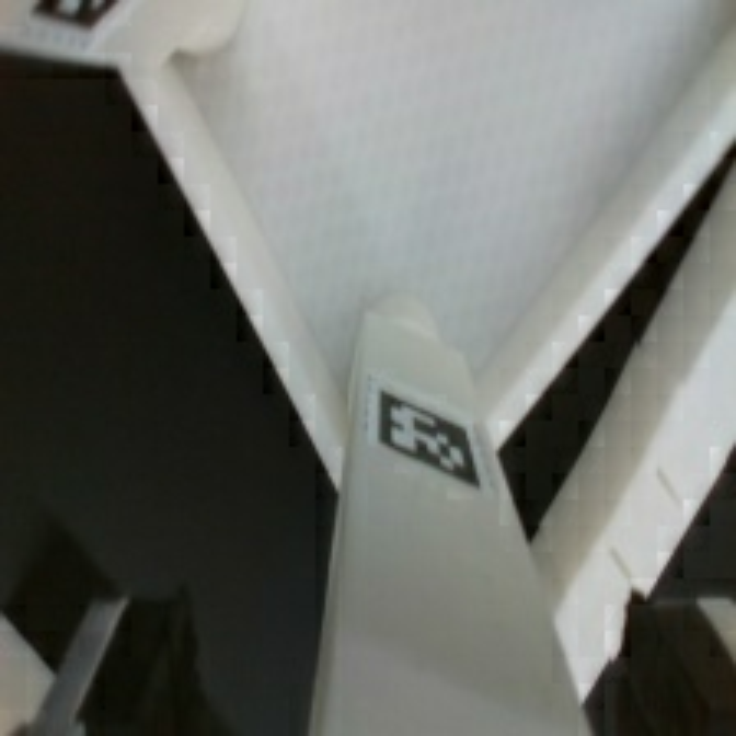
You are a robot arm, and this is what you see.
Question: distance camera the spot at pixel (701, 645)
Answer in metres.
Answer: The spot at pixel (701, 645) sits about 0.08 metres away.

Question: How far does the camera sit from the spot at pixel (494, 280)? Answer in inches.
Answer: That's 7 inches.

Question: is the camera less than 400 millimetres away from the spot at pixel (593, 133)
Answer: yes

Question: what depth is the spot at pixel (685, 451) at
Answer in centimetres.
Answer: I'd estimate 17 centimetres.

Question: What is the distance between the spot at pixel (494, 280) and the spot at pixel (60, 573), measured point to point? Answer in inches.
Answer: That's roughly 7 inches.

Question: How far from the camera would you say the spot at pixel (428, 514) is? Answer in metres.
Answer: 0.09 metres.

